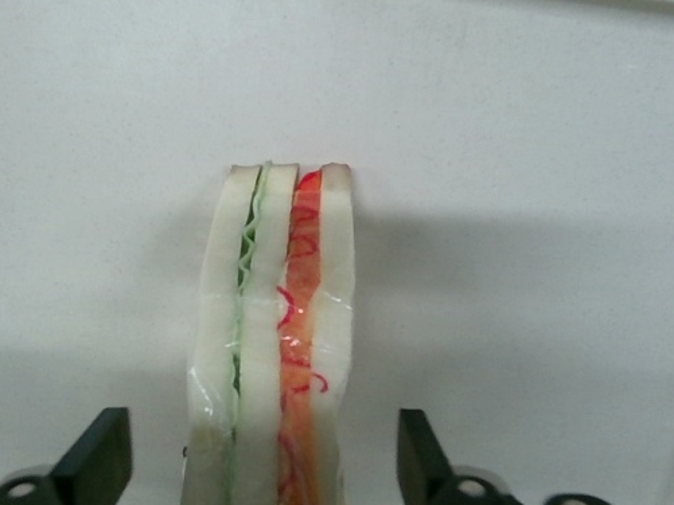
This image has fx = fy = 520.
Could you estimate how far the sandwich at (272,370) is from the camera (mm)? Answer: About 145 mm
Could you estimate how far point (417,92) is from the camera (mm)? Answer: About 199 mm
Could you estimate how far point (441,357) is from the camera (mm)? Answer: About 225 mm
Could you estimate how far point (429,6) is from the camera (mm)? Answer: About 192 mm
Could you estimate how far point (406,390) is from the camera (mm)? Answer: About 228 mm
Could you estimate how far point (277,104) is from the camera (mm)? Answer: About 196 mm
